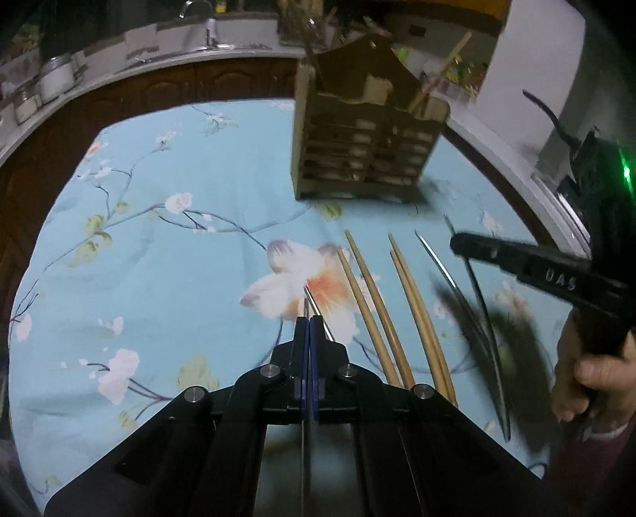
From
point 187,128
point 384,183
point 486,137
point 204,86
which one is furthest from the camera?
point 204,86

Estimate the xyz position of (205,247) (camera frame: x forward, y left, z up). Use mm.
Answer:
(204, 89, 13)

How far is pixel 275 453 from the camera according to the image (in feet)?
0.392

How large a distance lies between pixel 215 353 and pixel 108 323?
9.8 cm

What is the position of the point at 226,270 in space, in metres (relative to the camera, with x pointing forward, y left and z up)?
(0.194, 0.065, -0.007)

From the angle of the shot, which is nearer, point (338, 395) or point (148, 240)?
point (338, 395)

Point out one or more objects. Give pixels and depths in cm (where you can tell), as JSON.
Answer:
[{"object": "kitchen counter", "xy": [131, 67]}, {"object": "blue floral cloth", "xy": [158, 259], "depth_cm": 18.9}, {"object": "wooden slatted utensil holder", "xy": [364, 139], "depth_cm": 20.8}, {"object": "thin metal chopstick", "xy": [313, 304], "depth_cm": 18.8}]

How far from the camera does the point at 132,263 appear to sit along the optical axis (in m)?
0.182

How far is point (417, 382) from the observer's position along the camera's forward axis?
6.26 inches

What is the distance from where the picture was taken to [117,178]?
9.70 inches

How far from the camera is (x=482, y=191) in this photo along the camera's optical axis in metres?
0.361

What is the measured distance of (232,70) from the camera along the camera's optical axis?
0.849 metres

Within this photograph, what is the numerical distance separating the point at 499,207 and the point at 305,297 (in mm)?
411

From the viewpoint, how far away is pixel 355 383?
0.229ft

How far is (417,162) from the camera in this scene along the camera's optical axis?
0.782ft

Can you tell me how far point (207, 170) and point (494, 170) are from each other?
57.6cm

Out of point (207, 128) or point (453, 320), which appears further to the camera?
point (207, 128)

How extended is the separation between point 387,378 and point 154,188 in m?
0.306
